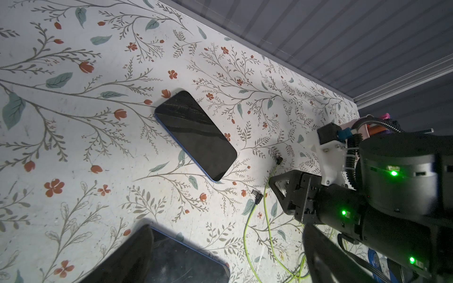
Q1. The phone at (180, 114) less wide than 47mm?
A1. No.

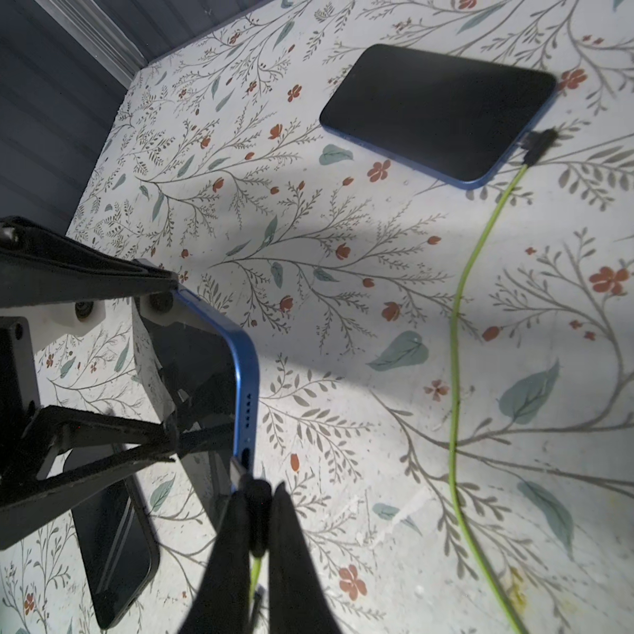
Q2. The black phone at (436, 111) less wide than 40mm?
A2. No.

